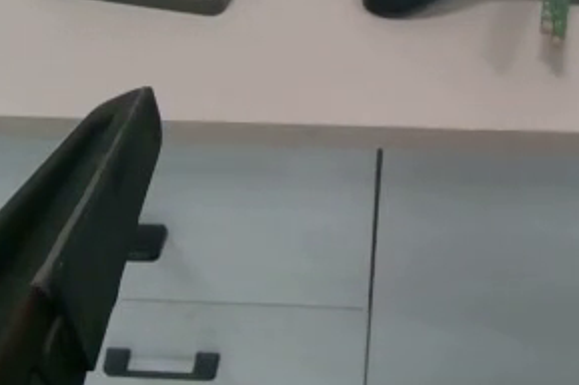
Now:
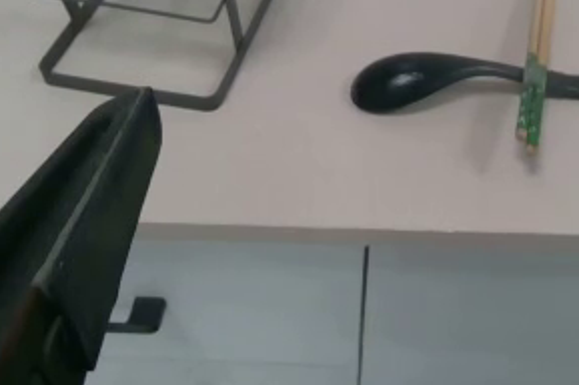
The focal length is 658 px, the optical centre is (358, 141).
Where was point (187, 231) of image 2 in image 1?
[188, 131]
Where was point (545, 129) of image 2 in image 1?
[571, 33]
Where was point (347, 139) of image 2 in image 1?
[357, 43]
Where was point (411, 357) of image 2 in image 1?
[426, 298]
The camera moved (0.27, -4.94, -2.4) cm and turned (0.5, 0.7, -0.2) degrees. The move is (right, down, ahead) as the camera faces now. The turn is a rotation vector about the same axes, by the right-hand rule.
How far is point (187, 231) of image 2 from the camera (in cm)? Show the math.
Same point in image 1: (188, 131)
Lens distortion: small
Corrected for the turn = (188, 131) rotated by (-0.5, -0.7, 0.2) degrees = (179, 136)
Shift in y = 136 - 231 = -95 px
Pixels from centre = 136 - 141 = -5 px
Depth = (focal length * move down - pixels from centre * move ahead) / shift = (658 * (-4.94) - (-5) * (-2.4)) / (-95) = (-3250.52 - 12) / (-95) = -3262.52 / (-95) = 34.3 cm
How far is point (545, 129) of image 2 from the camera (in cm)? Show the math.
Same point in image 1: (571, 33)
Lens distortion: small
Corrected for the turn = (571, 33) rotated by (-0.5, -0.7, 0.2) degrees = (562, 40)
Shift in y = 40 - 129 = -89 px
Pixels from centre = 40 - 141 = -101 px
Depth = (focal length * move down - pixels from centre * move ahead) / shift = (658 * (-4.94) - (-101) * (-2.4)) / (-89) = (-3250.52 - 242.4) / (-89) = -3492.92 / (-89) = 39.2 cm
